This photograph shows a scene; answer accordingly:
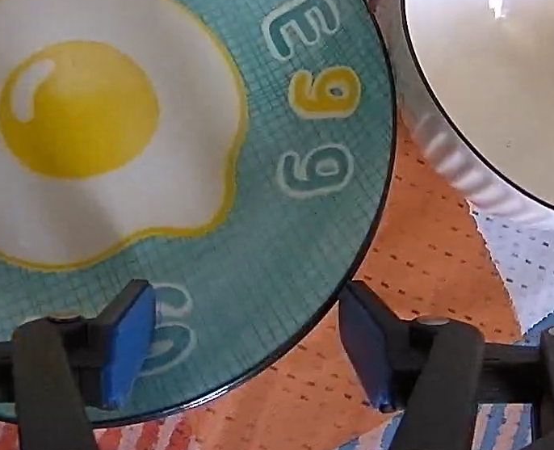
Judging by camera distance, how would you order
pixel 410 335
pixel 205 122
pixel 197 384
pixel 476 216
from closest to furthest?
pixel 410 335 < pixel 197 384 < pixel 205 122 < pixel 476 216

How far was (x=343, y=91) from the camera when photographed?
187 mm

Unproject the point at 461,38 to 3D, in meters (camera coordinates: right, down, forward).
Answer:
(0.069, -0.067, 0.209)

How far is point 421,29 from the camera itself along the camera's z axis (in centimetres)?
19.5

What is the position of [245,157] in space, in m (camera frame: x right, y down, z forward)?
(-0.010, -0.021, 0.191)

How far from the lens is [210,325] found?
0.540 feet

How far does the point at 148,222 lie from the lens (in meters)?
0.18

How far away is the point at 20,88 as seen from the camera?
0.18 m

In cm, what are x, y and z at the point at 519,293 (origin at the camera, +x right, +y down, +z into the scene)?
(9.3, 2.8, 21.8)

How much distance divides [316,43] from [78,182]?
0.295 ft

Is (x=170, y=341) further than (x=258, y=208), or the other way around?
(x=258, y=208)

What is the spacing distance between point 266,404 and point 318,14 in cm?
13.0

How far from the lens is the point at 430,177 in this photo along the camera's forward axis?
0.737 ft

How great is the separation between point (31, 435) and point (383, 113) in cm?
14.2

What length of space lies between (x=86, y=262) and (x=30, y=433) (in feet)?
0.38

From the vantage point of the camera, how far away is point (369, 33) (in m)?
0.19

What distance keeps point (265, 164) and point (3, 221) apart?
84 millimetres

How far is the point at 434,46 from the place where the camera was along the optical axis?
20.3 centimetres

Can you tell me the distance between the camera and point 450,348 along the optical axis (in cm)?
9.1

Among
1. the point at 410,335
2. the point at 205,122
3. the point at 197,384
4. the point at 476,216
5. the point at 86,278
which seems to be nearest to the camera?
the point at 410,335

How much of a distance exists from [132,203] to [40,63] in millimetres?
60

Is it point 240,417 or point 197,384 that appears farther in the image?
point 240,417

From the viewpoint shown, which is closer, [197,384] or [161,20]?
[197,384]
